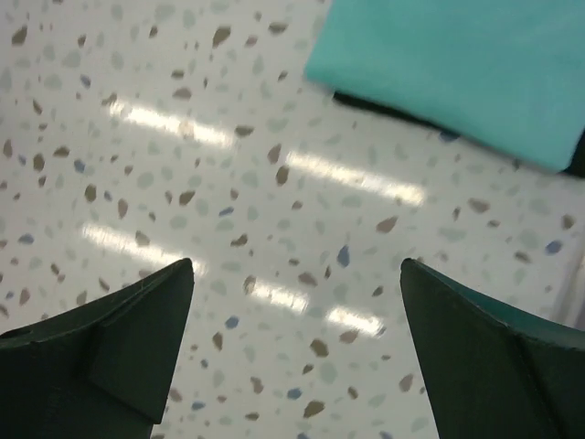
What's the depth of the spot at pixel (221, 209) in this frame?
Answer:
377mm
How far back from the spot at pixel (524, 81) is the spot at pixel (25, 274) along the optical axis?
Answer:
94mm
Give the depth of the spot at pixel (59, 324) relative to the camera.
Answer:
81mm
From where this photo was taken, how far away is the spot at pixel (250, 91)?
Answer:
365mm
How far apart are the spot at pixel (127, 25) and the spot at pixel (250, 91) in real space, point to point?
Answer:
153mm
Is the spot at pixel (248, 325) less than 200mm away from where the picture was taken? True or false?
Answer:
False
Tell me the distance from the viewpoint to the spot at pixel (127, 25).
Answer:
376mm
Measure the spot at pixel (524, 81) to the spot at pixel (59, 324), straight line.
Answer:
374mm
